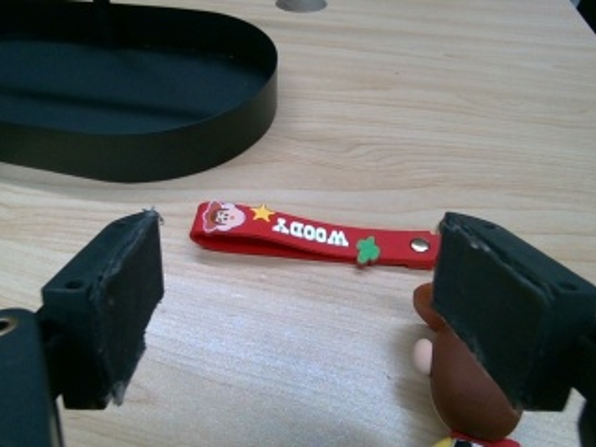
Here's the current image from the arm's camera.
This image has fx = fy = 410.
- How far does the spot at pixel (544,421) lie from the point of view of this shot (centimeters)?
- 13.0 cm
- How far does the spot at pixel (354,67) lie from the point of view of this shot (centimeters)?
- 29.9 cm
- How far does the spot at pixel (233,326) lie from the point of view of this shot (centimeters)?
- 15.0 cm
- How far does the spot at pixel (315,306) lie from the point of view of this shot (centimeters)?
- 15.8 cm
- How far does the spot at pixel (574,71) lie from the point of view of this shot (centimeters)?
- 30.4 cm
